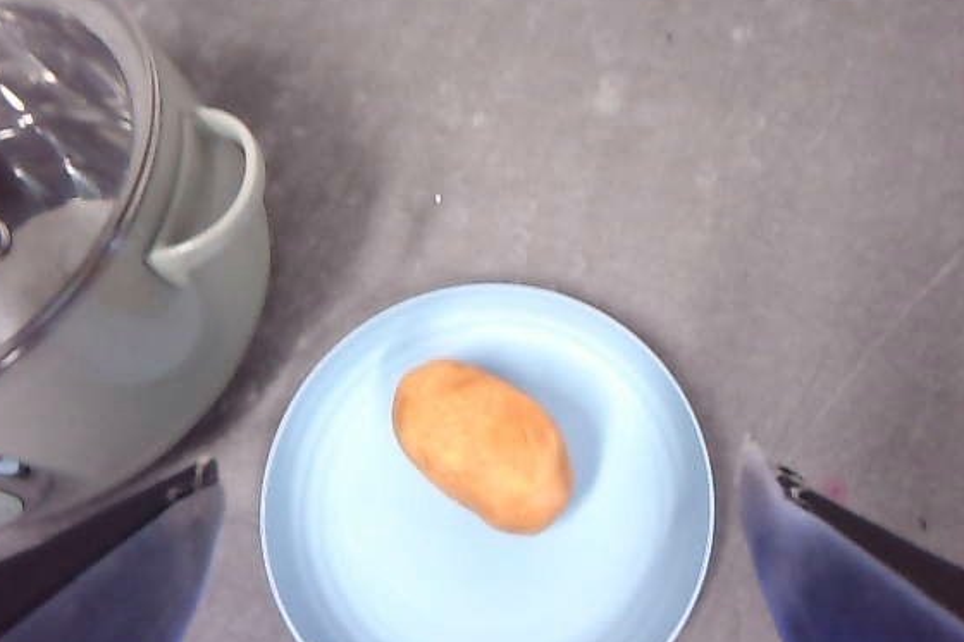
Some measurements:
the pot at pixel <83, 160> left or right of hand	left
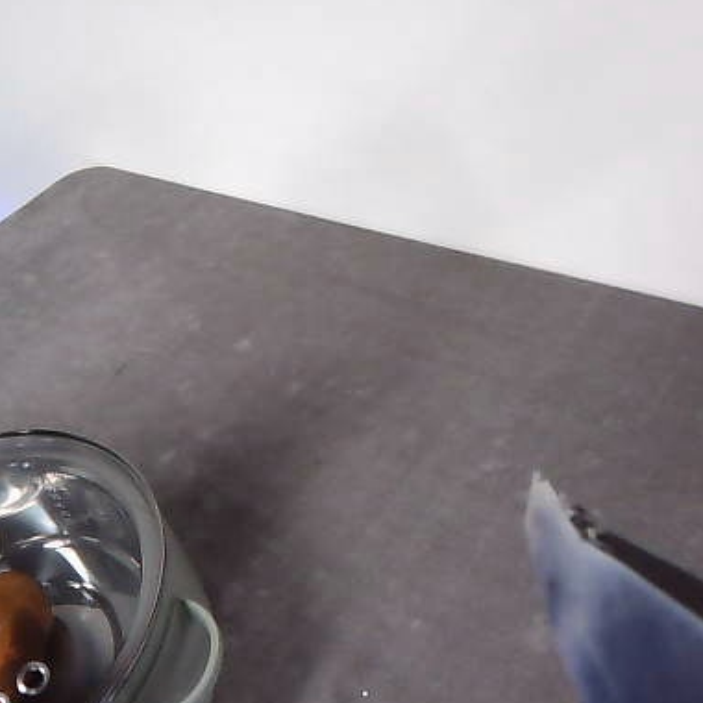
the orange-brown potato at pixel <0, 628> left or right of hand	left
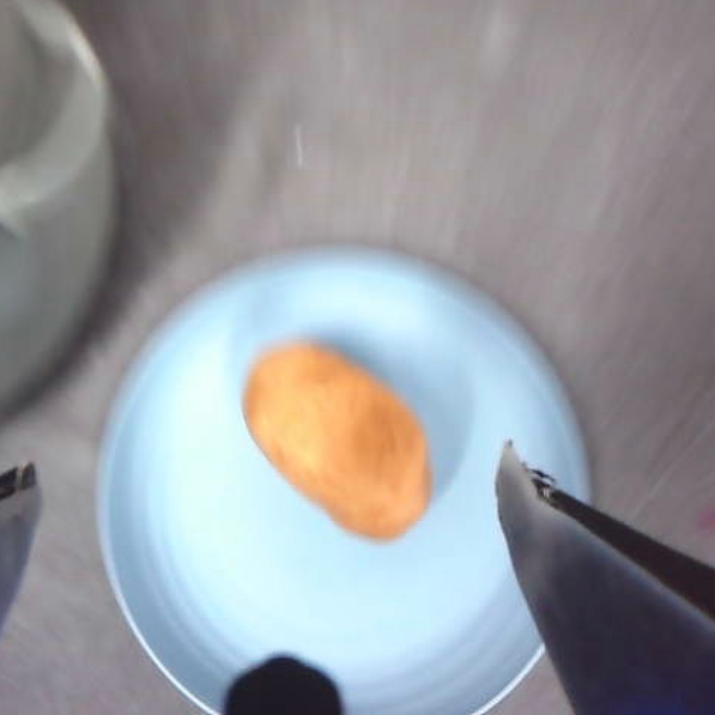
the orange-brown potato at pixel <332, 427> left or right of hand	right
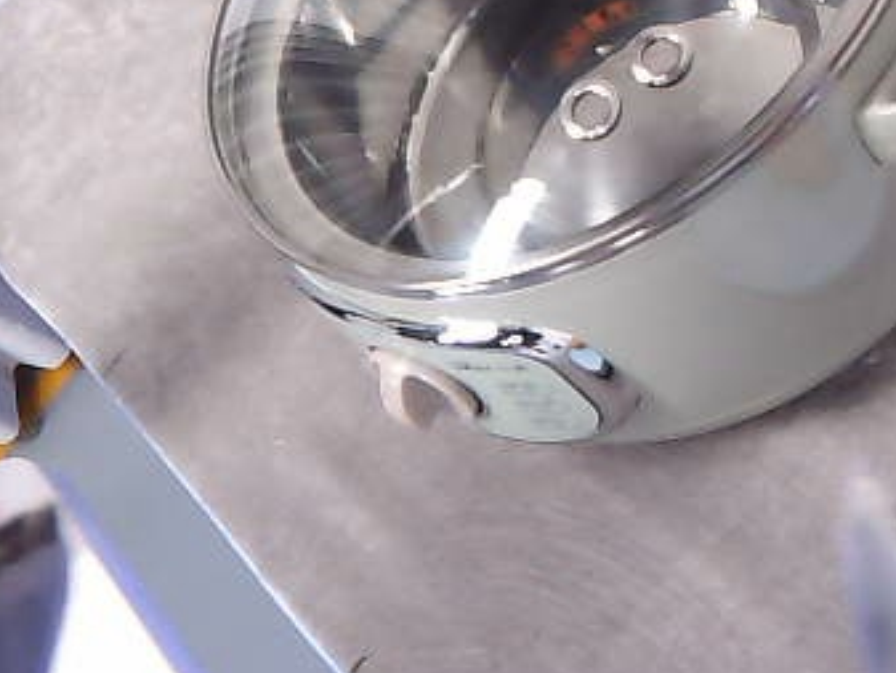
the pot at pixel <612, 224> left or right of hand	right
